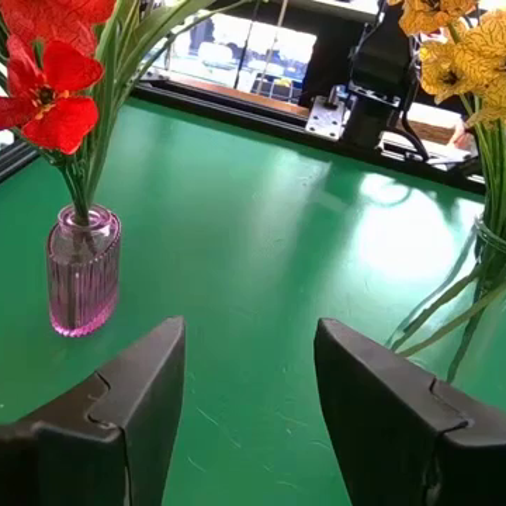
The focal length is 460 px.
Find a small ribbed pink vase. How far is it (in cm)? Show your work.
Pixel: (83, 245)
Opposite edges: (48, 271), (117, 271)
Apparent size = 117 - 48 = 69 px
True size: about 4.5 cm
Distance from the camera = focal length * true size / apparent size = 460 * 4.5 / 69 = 30.0 cm
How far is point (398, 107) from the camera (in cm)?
61.6
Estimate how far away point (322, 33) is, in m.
0.891
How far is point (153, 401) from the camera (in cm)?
7.1
